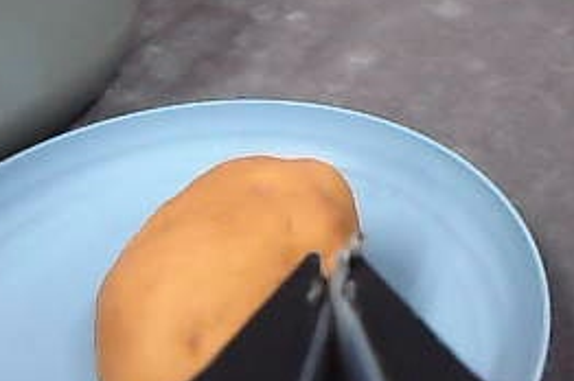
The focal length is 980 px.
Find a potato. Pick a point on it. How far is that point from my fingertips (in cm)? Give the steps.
Where the fingertips would meet: at (332, 279), depth ≈ 13.4 cm
Potato: at (209, 268), depth ≈ 24.3 cm
Ahead = object depth − fingertip depth = 24.3 − 13.4 = 10.9 cm
Right of the fingertips ≈ -3.0 cm
Down from the fingertips ≈ 1.8 cm
Total distance = √(ahead² + right² + down²) = √(10.9² + (-3.0)² + 1.8²) = 11.4 cm
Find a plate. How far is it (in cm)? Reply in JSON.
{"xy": [12, 314], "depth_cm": 30.6}
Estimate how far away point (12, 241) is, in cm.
32.8
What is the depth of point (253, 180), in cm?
27.1
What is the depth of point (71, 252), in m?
0.329
